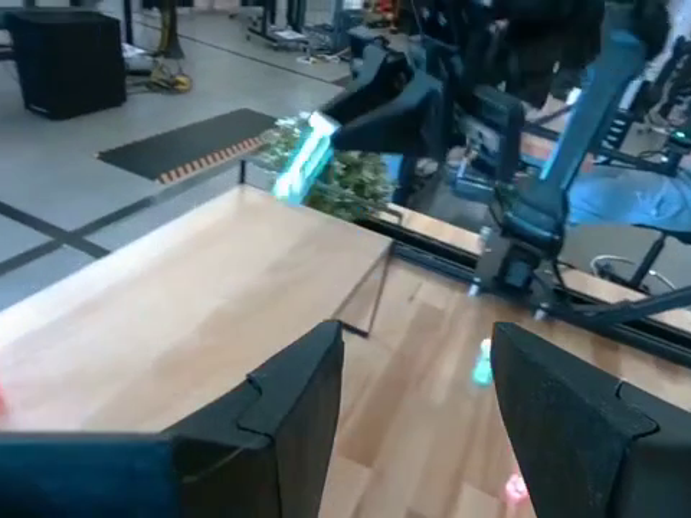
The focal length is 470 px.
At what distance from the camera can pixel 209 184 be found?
105.69 inches

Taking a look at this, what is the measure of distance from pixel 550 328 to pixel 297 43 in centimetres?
557.8

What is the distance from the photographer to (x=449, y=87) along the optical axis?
0.30 meters

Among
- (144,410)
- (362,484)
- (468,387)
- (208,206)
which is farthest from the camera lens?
(468,387)

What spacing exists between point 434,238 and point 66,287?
57.2cm

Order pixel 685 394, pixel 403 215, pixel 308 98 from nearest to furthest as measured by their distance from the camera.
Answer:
pixel 685 394, pixel 403 215, pixel 308 98

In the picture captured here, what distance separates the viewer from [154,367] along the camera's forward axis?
323 mm

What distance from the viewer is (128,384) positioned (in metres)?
0.31

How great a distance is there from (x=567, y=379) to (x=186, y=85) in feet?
14.27

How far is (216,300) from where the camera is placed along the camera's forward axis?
38.9 centimetres

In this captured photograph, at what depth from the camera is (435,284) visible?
72.5 cm

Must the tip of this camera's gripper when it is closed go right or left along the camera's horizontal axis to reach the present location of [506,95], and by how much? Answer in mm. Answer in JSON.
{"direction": "right", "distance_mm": 88}

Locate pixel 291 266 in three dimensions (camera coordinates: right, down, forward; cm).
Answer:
(-4.9, 0.8, 44.4)

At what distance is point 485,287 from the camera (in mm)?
713

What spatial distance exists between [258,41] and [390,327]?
5737 mm

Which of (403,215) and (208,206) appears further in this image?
(403,215)

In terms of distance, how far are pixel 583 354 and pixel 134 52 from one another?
4399 millimetres

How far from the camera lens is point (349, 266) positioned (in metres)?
0.46

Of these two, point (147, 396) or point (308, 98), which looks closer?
point (147, 396)

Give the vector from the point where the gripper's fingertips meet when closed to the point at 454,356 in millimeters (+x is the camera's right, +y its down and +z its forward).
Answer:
(123, 106, 485)

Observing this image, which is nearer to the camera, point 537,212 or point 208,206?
point 208,206

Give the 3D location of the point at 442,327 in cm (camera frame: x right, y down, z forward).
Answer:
(13.6, 9.5, 63.8)

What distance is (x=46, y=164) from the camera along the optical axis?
2.57 metres

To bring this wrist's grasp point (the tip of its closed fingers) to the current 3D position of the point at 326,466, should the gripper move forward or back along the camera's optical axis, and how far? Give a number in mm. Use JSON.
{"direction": "back", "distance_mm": 19}

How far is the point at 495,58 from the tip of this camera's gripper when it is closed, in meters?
0.25

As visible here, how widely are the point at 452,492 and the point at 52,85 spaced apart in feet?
11.08

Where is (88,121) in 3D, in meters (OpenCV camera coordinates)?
(-1.645, -0.885, 3.132)
